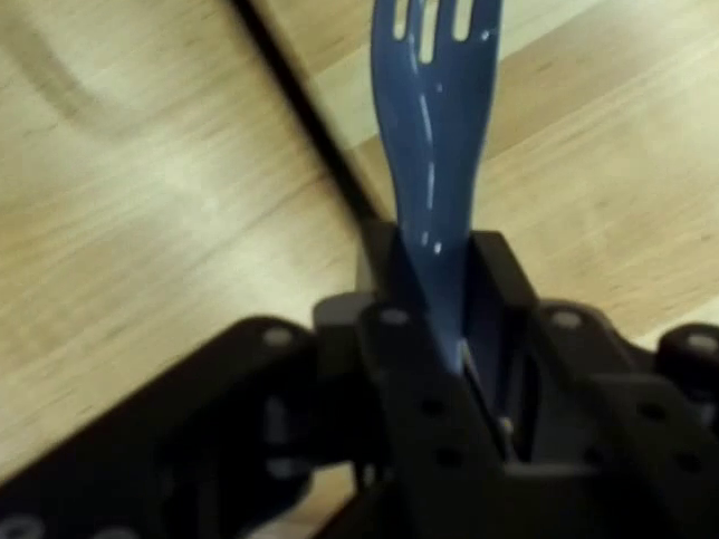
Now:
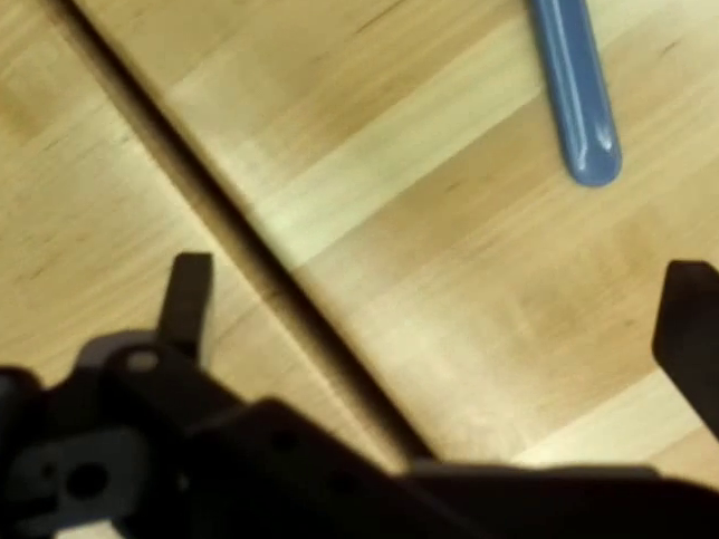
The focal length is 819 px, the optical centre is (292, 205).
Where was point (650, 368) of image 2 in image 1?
out of view
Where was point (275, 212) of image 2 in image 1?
[335, 83]
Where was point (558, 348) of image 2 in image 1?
[634, 260]
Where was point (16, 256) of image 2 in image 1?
[27, 104]
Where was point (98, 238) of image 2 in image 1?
[130, 91]
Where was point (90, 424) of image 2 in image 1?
on the gripper
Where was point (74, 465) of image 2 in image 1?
on the gripper
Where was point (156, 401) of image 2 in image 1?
on the gripper
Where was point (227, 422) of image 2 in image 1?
on the gripper
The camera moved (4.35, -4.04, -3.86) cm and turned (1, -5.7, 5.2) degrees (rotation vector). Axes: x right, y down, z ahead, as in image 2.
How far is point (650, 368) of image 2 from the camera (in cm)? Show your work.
Same point in image 1: out of view, so can't triangulate
Depth ≈ 29.1 cm
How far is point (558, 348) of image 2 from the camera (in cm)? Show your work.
Same point in image 1: (634, 260)
Lens distortion: small
With the camera's turn undone = (634, 260) rotated by (-1, 5.7, -5.2) degrees = (739, 241)
Shift in x = 739 − 558 = 181 px
Pixels from centre = 739 − 292 = 447 px
Depth = (focal length × move right − pixels from centre × move ahead) / shift = (819 × 4.35 − 447 × (-3.86)) / 181 = (3562.65 − (-1725.42)) / 181 = 5288.07 / 181 = 29.2 cm
